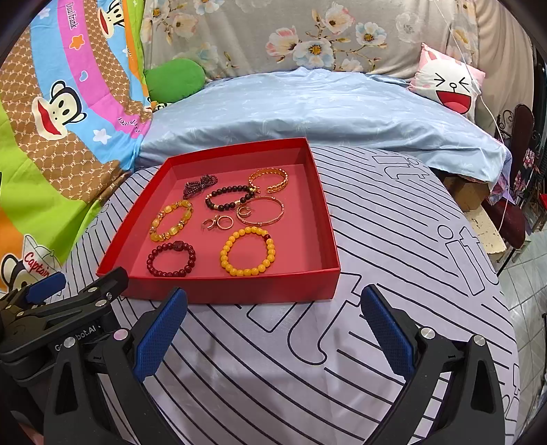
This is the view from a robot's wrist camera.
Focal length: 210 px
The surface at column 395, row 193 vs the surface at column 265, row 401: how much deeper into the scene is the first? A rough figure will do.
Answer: 14 cm
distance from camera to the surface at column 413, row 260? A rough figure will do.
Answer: 19 cm
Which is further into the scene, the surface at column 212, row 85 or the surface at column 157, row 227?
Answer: the surface at column 212, row 85
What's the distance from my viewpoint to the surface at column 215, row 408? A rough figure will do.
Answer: 12 cm
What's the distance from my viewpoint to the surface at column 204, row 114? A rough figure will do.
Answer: 54 cm
